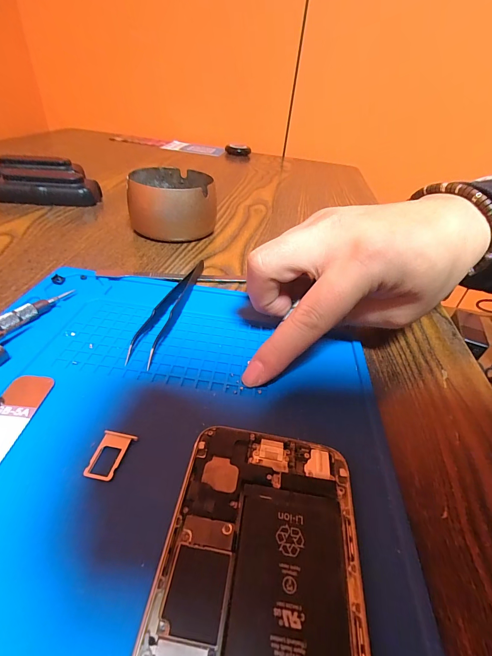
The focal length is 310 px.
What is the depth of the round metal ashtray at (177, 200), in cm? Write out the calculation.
Opposite edges: (127, 203), (216, 203)
True size across the line of sight ≈ 9.3 cm
Size in the image = 216 - 127 = 89 px
Depth = focal length * true size / size in the image = 310 * 9.3 / 89 = 32.4 cm
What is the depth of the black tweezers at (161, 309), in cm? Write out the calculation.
Opposite edges: (204, 264), (146, 365)
True size across the line of sight ≈ 8.2 cm
Size in the image = sqrt((204 - 146)^2 + (365 - 264)^2) = 116 px
Depth = focal length * true size / size in the image = 310 * 8.2 / 116 = 21.9 cm
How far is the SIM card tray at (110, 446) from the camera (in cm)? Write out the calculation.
Opposite edges: (122, 433), (96, 480)
True size across the line of sight ≈ 2.2 cm
Size in the image = sqrt((122 - 96)^2 + (480 - 433)^2) = 54 px
Depth = focal length * true size / size in the image = 310 * 2.2 / 54 = 12.6 cm
